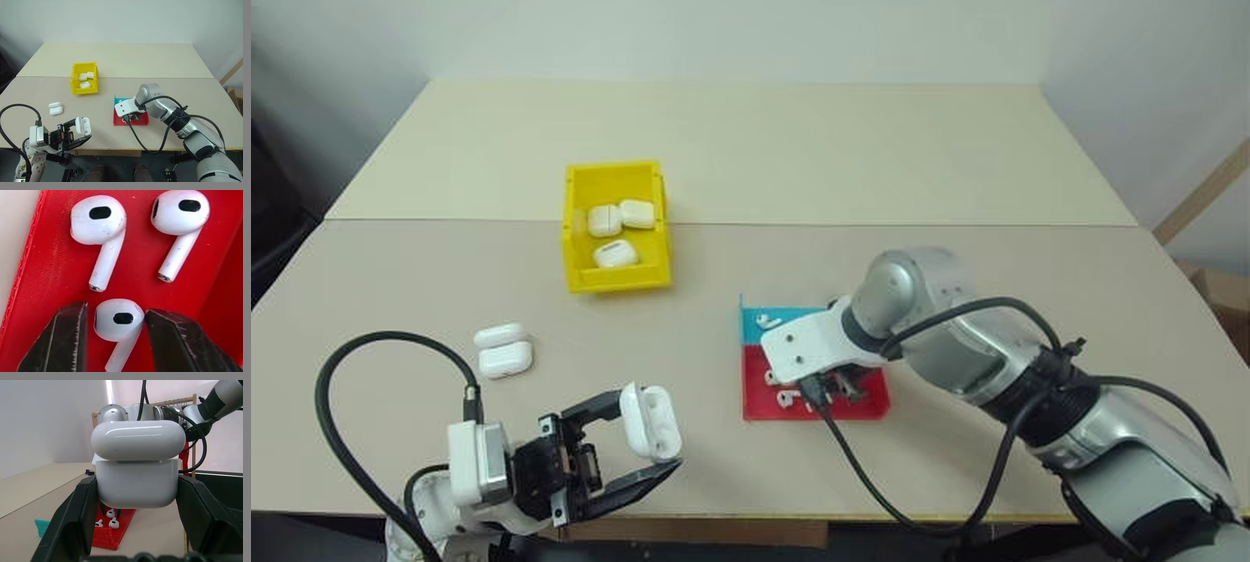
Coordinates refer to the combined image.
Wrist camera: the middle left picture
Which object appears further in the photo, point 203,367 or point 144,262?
point 144,262

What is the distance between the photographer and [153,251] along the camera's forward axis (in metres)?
0.107

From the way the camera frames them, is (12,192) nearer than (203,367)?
No

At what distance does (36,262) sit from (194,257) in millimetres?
57

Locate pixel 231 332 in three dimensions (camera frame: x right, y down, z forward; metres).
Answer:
(0.036, 0.017, 0.100)

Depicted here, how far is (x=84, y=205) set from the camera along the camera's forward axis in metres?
0.090

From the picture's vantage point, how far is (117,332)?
0.101 metres

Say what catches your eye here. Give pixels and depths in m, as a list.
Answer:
- earbuds [119, 324]: 0.100 m

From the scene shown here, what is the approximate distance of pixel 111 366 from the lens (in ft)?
0.358

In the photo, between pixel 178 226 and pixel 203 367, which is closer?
pixel 203 367

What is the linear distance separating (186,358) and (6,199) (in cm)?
7.3

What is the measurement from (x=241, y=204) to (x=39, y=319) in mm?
83

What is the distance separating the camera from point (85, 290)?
0.105 metres

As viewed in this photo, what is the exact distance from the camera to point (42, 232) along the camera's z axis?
0.097 m

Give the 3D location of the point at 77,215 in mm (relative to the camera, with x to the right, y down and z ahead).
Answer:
(-14, -20, 90)

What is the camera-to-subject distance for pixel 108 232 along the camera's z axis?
9.0 centimetres

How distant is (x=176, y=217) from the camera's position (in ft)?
0.313

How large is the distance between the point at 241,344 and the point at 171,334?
2.8cm
